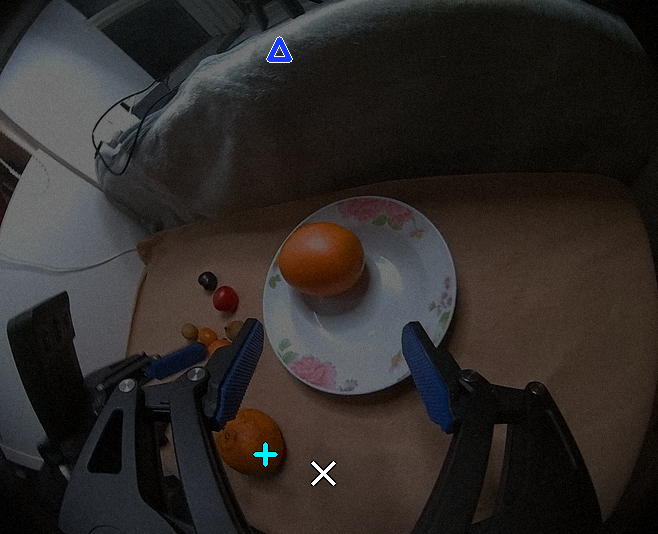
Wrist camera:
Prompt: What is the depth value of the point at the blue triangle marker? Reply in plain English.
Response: The point at the blue triangle marker lies at roughly 0.129 metres from the camera.

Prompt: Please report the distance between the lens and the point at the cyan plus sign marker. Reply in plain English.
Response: The image puts the point at the cyan plus sign marker at a depth of 0.173 metres.

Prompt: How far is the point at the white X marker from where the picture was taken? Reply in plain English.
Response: From the viewpoint of this photo, the point at the white X marker is 0.179 metres away.

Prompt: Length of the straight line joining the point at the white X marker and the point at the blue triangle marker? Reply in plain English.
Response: The point at the blue triangle marker lies at a distance from the point at the white X marker of about 0.356 metres.

